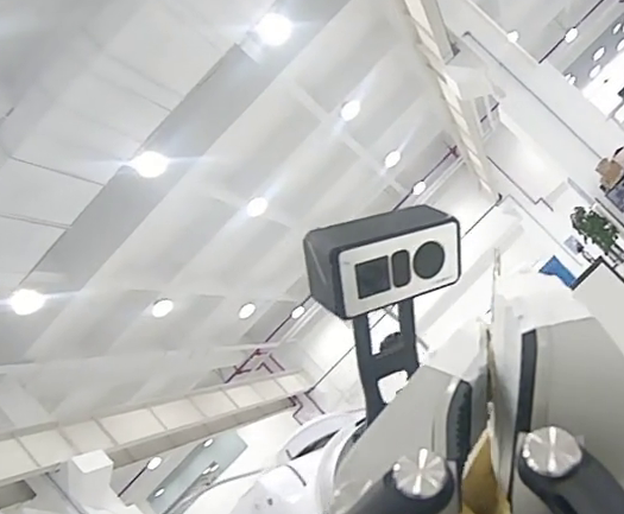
Prompt: Where along the depth axis is the spot at (x=257, y=348), counting from the camera, in millimetres? Tell me briefly.
Response: Close to 7275 mm.

Prompt: What's the camera's distance to the spot at (x=405, y=468), in millimetres? Tell me briefly.
Response: Looks like 82 mm.

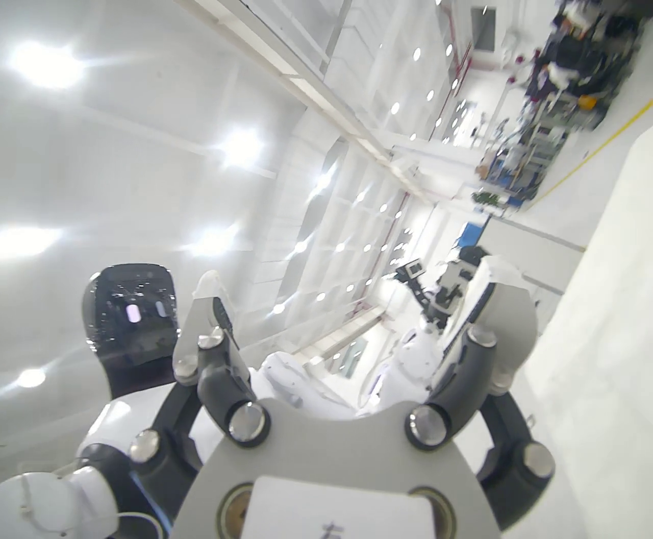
Prompt: Where along the depth axis is the spot at (x=271, y=206), counting from the camera, in millimetres? Tell me briefly.
Response: Close to 4273 mm.

Prompt: What's the camera's distance to the spot at (x=240, y=288), in millimetres? Tell me briefly.
Response: Looks like 4575 mm.

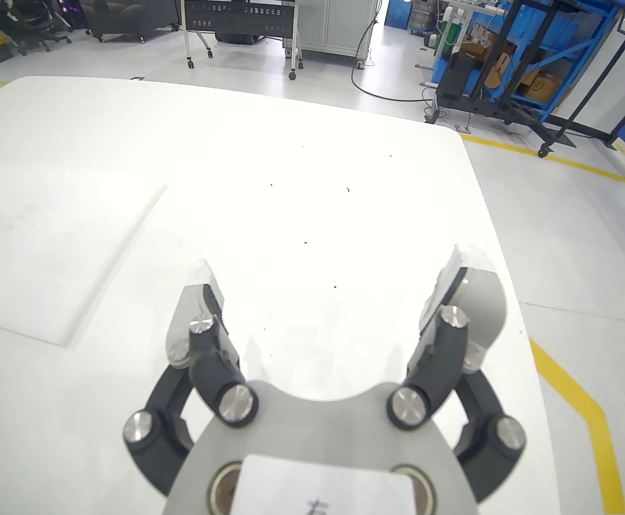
Prompt: Where along the depth axis is the spot at (x=434, y=277), counting from the camera, in millimetres? Tell me briefly.
Response: Close to 225 mm.

Prompt: What's the camera's distance to the spot at (x=223, y=158), in millimetres? Tell me briefly.
Response: Looks like 322 mm.

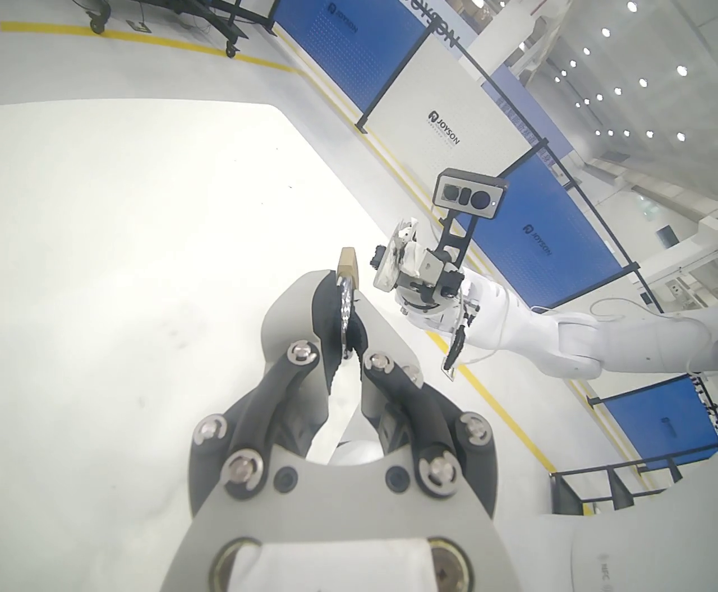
Prompt: Where along the depth axis is the spot at (x=582, y=73), counting from the camera, in millimetres? Tell me briefly.
Response: Close to 3658 mm.

Prompt: What's the camera's distance to the spot at (x=606, y=380), in millimetres? Tell me briefly.
Response: Looks like 3012 mm.

